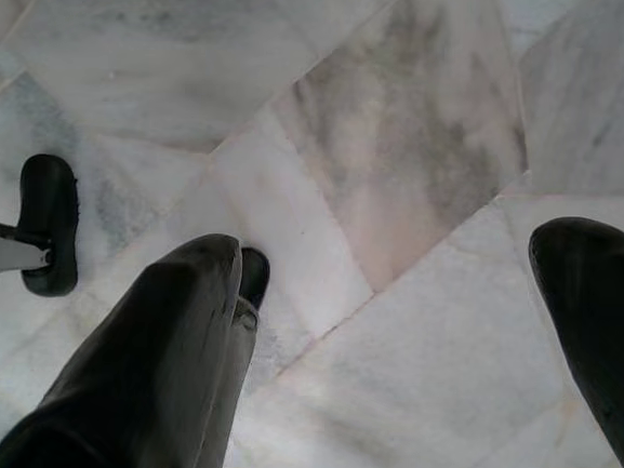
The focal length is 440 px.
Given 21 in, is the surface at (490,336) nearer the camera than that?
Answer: no
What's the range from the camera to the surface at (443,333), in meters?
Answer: 0.652 m
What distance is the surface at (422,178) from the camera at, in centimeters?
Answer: 63.1 cm
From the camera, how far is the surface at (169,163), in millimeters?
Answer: 613 mm
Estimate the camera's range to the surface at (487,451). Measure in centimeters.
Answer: 67.7 cm
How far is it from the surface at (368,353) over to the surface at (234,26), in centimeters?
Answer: 50.1 cm
